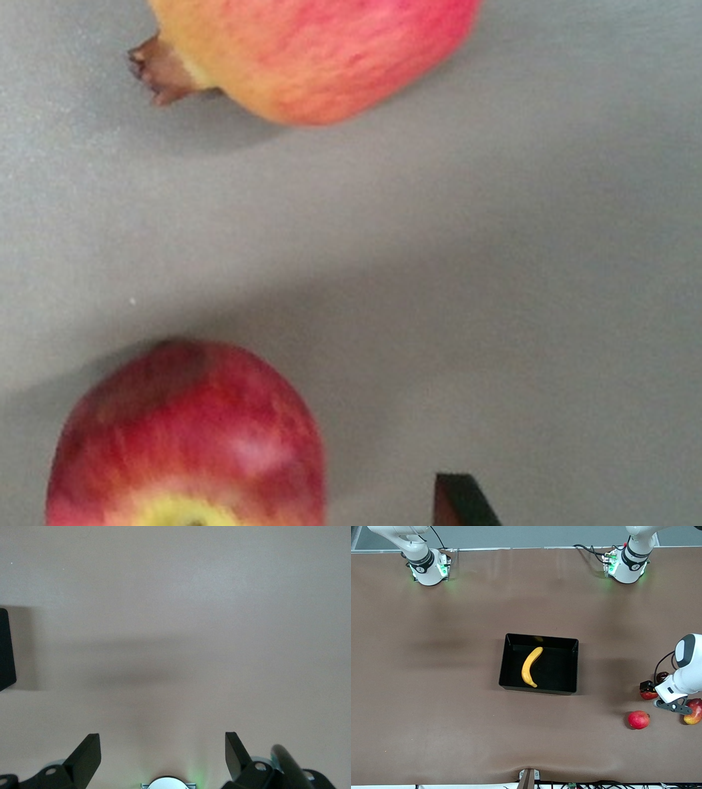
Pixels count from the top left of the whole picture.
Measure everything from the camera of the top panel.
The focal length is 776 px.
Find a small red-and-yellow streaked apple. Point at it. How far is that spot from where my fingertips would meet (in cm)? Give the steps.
Where the fingertips would meet: at (204, 513), depth ≈ 16.4 cm
Small red-and-yellow streaked apple: at (190, 500), depth ≈ 16.8 cm
Forward = object depth - fingertip depth = 16.8 - 16.4 = 0.4 cm
Right of the fingertips ≈ -0.3 cm
Down from the fingertips ≈ -0.1 cm
Straight-line distance = √(forward² + right² + down²) = √(0.4² + (-0.3)² + (-0.1)²) = 0.5 cm
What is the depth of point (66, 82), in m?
0.217
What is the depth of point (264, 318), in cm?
22.8
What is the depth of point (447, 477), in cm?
14.6
